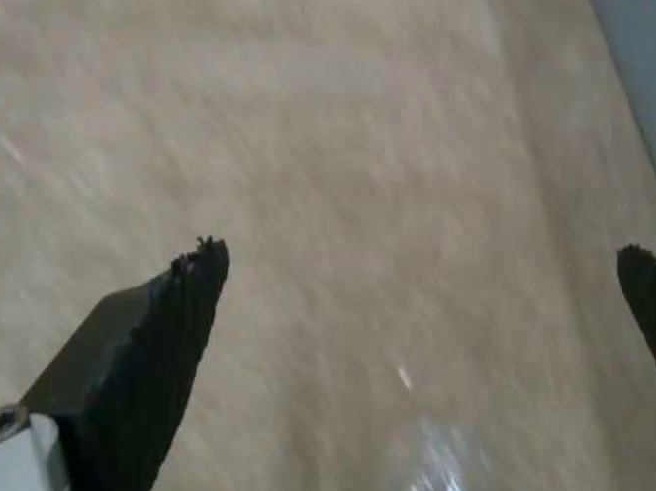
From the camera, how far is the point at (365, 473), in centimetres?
It's roughly 29.7 centimetres from the lens.
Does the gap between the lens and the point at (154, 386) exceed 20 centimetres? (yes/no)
No
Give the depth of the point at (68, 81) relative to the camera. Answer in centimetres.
Approximately 43.6 centimetres.
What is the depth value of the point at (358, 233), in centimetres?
That's 37.9 centimetres.
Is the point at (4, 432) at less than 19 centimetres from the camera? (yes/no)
Yes
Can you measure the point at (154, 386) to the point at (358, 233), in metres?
Close to 0.290 metres.
